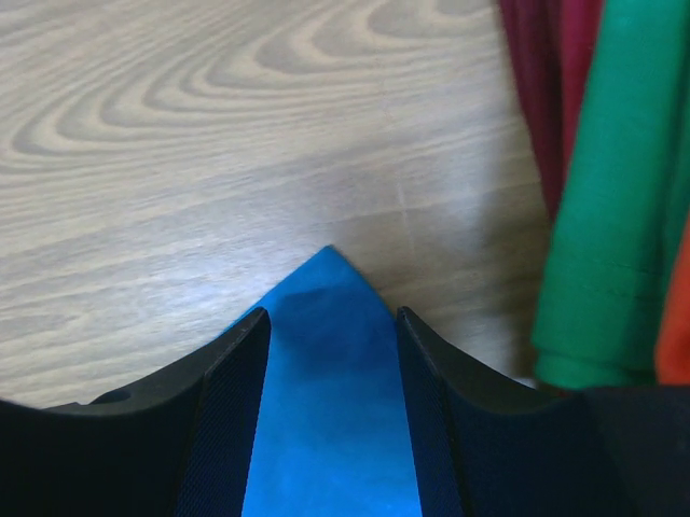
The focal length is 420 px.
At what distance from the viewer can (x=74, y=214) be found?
0.17 meters

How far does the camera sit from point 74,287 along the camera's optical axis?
0.563 feet

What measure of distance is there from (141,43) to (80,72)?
28 mm

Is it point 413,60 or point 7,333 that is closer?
point 413,60

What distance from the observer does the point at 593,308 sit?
85mm

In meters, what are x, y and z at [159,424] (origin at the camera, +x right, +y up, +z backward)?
(-0.029, -0.026, -0.065)

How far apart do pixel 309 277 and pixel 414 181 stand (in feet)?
0.17

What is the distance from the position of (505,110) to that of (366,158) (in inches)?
1.94

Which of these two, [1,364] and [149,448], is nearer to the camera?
[149,448]

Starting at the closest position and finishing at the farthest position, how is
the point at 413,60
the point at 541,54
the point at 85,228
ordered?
the point at 541,54 < the point at 413,60 < the point at 85,228

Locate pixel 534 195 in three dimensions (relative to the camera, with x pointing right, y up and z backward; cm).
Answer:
(6.3, 2.2, -14.2)

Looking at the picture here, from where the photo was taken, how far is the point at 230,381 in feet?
0.33

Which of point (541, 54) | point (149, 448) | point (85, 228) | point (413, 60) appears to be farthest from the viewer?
point (85, 228)

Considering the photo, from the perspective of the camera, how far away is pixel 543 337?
0.09 meters

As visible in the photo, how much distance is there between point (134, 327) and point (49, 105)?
95 mm

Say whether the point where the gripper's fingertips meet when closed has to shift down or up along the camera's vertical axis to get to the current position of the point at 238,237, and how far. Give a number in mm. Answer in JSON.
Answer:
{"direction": "up", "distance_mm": 28}

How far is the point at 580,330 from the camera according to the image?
85mm

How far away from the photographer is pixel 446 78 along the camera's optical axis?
0.14m

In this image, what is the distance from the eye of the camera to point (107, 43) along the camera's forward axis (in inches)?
6.29

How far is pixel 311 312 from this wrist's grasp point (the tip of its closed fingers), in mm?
10

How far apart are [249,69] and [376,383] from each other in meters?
0.12

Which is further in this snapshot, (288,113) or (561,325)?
(288,113)

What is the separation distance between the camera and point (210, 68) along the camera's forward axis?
15.5 centimetres

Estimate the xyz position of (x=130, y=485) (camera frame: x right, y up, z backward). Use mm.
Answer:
(-31, -32, -60)

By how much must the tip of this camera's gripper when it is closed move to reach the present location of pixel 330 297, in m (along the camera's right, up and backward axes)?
(0.000, 0.006, -0.005)

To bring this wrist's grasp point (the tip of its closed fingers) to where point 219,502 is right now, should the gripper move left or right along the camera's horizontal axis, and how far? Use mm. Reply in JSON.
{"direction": "left", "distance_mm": 23}
